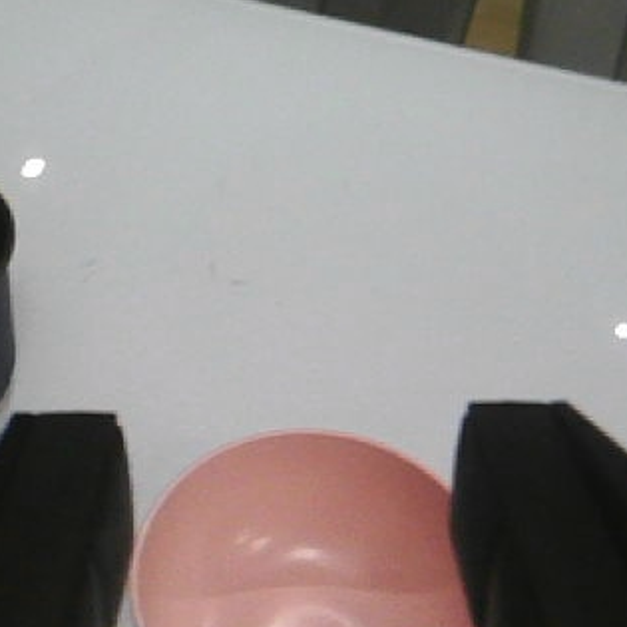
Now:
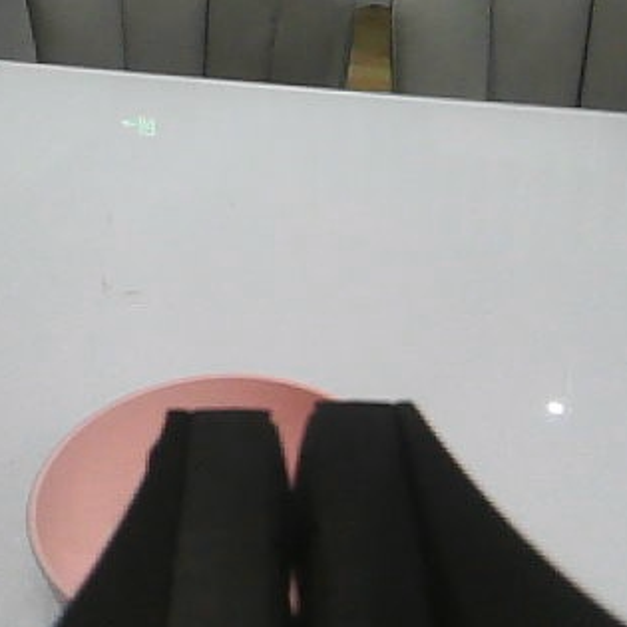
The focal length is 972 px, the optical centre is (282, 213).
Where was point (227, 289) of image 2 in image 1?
[333, 291]
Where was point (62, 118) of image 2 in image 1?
[183, 52]
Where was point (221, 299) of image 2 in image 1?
[326, 302]
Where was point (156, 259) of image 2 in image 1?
[264, 244]
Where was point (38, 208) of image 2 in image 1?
[153, 163]
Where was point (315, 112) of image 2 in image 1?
[441, 75]
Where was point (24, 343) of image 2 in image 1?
[131, 329]
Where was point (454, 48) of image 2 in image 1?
out of view
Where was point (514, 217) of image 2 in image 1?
out of view
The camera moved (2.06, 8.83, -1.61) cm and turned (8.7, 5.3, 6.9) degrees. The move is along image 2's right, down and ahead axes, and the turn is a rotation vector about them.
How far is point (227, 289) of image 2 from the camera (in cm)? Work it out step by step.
In image 1: (333, 291)
Lens distortion: small
Without the rotation = (333, 291) rotated by (-8.7, -5.3, -6.9) degrees = (261, 441)
Disparity in y = 441 - 289 = 152 px
Pixels from centre = 441 - 213 = 228 px
Depth = (focal length * move down - pixels from centre * move ahead) / disparity = (972 * 8.83 - 228 * (-1.61)) / 152 = (8582.76 - (-367.08)) / 152 = 8949.84 / 152 = 58.9 cm
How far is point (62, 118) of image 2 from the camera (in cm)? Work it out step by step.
In image 1: (183, 52)
Lens distortion: small
Without the rotation = (183, 52) rotated by (-8.7, -5.3, -6.9) degrees = (83, 218)
Disparity in y = 218 - 118 = 100 px
Pixels from centre = 218 - 213 = 5 px
Depth = (focal length * move down - pixels from centre * move ahead) / disparity = (972 * 8.83 - 5 * (-1.61)) / 100 = (8582.76 - (-8.05)) / 100 = 8590.81 / 100 = 85.9 cm
